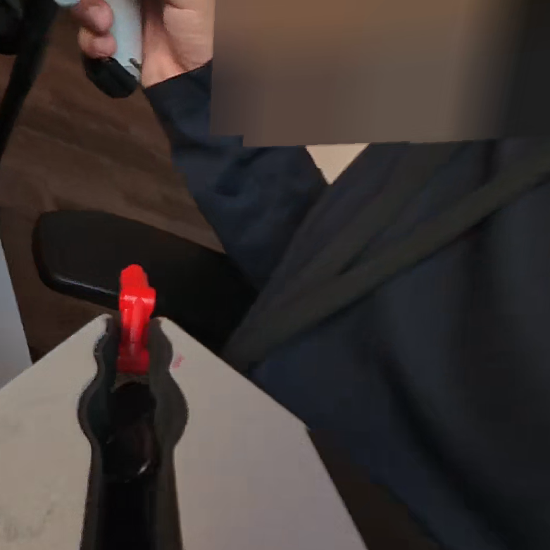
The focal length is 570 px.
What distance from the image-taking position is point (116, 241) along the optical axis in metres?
0.373

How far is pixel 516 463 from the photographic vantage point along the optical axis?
0.211 m

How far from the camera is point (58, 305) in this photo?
1.230 metres

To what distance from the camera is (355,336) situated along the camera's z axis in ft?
0.896

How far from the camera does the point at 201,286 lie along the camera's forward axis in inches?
15.79

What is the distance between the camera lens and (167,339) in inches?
4.63

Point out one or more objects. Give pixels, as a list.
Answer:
- small red lego pin [134, 315]

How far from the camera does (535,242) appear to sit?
25.0 centimetres
